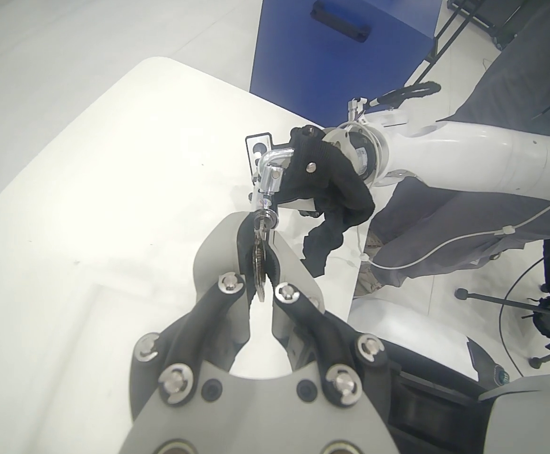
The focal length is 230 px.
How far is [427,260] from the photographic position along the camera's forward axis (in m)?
0.710

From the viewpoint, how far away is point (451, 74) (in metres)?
2.318

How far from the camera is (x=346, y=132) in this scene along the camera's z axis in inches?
9.47

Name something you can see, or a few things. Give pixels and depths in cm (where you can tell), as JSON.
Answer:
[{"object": "key", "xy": [260, 265], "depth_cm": 12.3}, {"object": "black fabric-covered cable", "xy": [332, 182]}, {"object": "chrome lock", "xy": [272, 172], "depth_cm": 13.8}]

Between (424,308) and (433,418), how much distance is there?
69.0 cm

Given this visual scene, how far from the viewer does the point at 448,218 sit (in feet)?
1.982

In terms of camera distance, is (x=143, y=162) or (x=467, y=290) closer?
(x=143, y=162)

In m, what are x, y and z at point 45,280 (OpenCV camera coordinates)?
(-0.323, 0.075, 0.283)

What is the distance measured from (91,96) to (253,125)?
1.316m

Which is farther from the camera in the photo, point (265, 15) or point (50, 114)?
point (50, 114)

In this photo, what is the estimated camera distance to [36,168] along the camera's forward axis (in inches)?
13.33

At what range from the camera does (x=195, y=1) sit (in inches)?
69.04

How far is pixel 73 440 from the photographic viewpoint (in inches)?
8.76

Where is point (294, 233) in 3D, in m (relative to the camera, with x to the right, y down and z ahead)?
(0.035, 0.012, 0.408)

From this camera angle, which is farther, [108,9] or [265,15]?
[108,9]

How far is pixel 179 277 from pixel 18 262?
9.10 inches

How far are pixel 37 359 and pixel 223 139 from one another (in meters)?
0.450

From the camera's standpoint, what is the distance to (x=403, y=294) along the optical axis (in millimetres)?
1202
